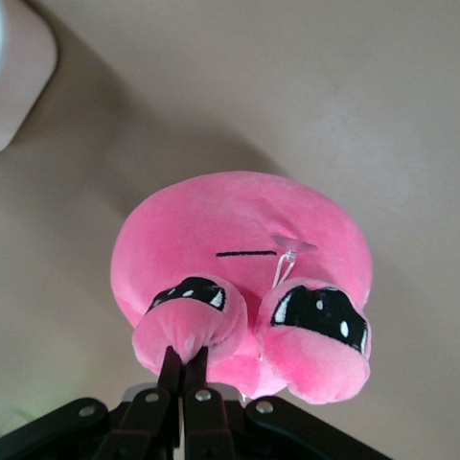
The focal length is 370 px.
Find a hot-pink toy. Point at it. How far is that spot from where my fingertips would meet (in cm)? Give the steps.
Where the fingertips would meet: pixel (186, 366), depth ~ 16.4 cm
Hot-pink toy: pixel (240, 264), depth ~ 23.6 cm
Ahead = object depth - fingertip depth = 23.6 - 16.4 = 7.2 cm
Right of the fingertips ~ 2.9 cm
Down from the fingertips ~ -3.9 cm
Distance = sqrt(ahead**2 + right**2 + down**2) = sqrt(7.2**2 + 2.9**2 + (-3.9)**2) = 8.7 cm
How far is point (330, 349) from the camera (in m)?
0.169
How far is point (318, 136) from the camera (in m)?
0.435
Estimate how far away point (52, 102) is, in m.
0.473
